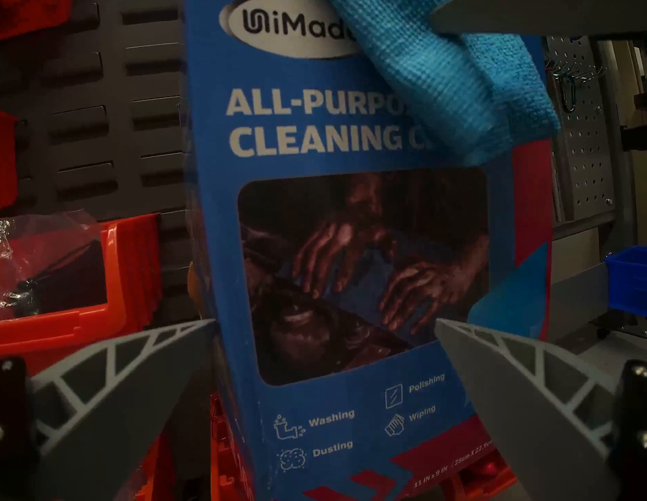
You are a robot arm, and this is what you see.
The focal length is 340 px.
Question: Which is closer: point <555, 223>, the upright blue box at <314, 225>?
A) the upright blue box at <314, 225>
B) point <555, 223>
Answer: A

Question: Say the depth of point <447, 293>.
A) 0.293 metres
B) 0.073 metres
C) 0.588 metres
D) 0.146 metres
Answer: D

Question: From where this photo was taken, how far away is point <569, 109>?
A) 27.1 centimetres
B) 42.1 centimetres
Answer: B

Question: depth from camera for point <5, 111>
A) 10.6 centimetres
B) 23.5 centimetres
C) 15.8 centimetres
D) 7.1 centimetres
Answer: B

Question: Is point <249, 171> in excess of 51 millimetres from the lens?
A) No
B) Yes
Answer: B

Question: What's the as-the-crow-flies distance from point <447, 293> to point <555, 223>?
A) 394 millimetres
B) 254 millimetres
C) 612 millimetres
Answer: A

